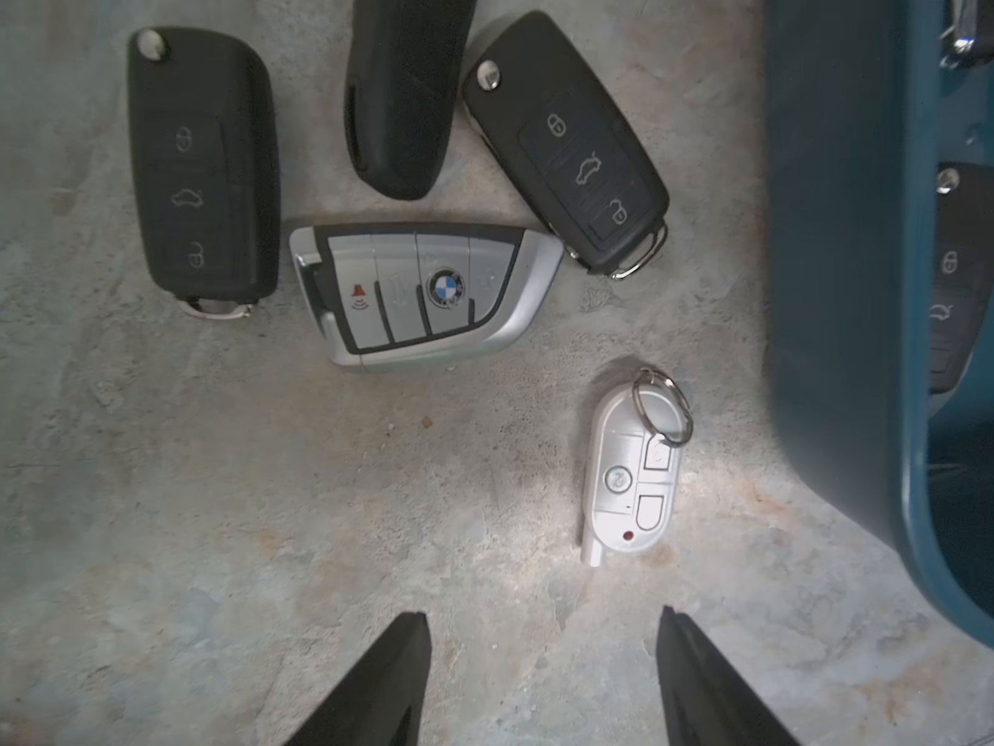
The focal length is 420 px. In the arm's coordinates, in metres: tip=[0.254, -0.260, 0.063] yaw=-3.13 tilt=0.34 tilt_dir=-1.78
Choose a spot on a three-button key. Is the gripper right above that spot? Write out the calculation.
Three-button key: pixel (203, 170)
Spot straight below the gripper: (536, 523)
Offset right in the image ≈ -0.086 m
Offset up in the image ≈ 0.102 m
Image right, in the arm's axes = (cos(yaw), sin(yaw)) = (cos(-3.13), sin(-3.13)) = (-1.000, -0.012)
Image up, in the arm's axes = (-sin(yaw), cos(yaw)) = (0.012, -1.000)
Move = offset right * image right + offset up * image up = -0.086 * (-1.000, -0.012) + 0.102 * (0.012, -1.000) = (0.087, -0.101) m
New position = tip + move = (0.254, -0.260) + (0.087, -0.101) = (0.341, -0.361) m
Distance to move = sqrt(0.087^2 + (-0.101)^2) = 0.133 m
Lined up (within 0.02 m)? 0.133 >= 0.02, so no
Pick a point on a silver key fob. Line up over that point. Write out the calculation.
Silver key fob: pixel (425, 294)
Spot straight below the gripper: (536, 523)
Offset right in the image ≈ -0.031 m
Offset up in the image ≈ 0.072 m
Image right, in the arm's axes = (cos(yaw), sin(yaw)) = (cos(-3.13), sin(-3.13)) = (-1.000, -0.012)
Image up, in the arm's axes = (-sin(yaw), cos(yaw)) = (0.012, -1.000)
Move = offset right * image right + offset up * image up = -0.031 * (-1.000, -0.012) + 0.072 * (0.012, -1.000) = (0.032, -0.072) m
New position = tip + move = (0.254, -0.260) + (0.032, -0.072) = (0.286, -0.332) m
Distance to move = sqrt(0.032^2 + (-0.072)^2) = 0.079 m
Lined up to begin with (within 0.02 m)? 0.079 >= 0.02, so no
